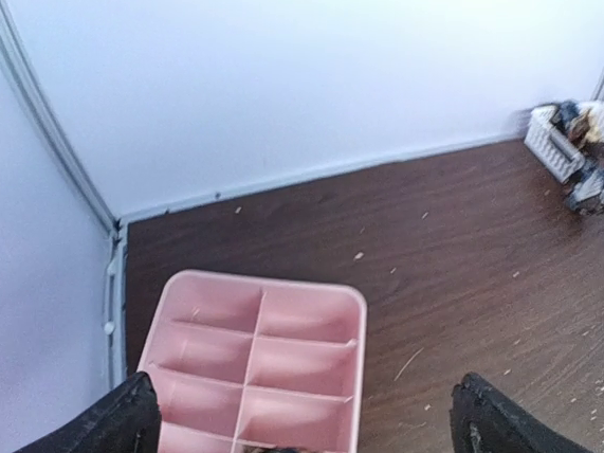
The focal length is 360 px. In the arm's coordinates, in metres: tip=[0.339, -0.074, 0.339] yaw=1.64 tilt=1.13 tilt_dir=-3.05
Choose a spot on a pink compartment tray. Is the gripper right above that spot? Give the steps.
Pink compartment tray: at (252, 359)
Spot straight below the gripper: (322, 447)
Gap right in the image ≈ -0.073 m
Gap up in the image ≈ 0.092 m
Image right, in the arm's axes = (cos(yaw), sin(yaw)) = (cos(1.64), sin(1.64)) = (-0.069, 0.998)
Image up, in the arm's axes = (-sin(yaw), cos(yaw)) = (-0.998, -0.069)
Move = gap right × image right + gap up × image up = -0.073 × (-0.069, 0.998) + 0.092 × (-0.998, -0.069) = (-0.087, -0.079) m
Target = tip + move = (0.339, -0.074) + (-0.087, -0.079) = (0.252, -0.153) m
Length of the move = √((-0.087)² + (-0.079)²) = 0.118 m
Lined up (within 0.02 m)? 0.118 ≥ 0.02, so no
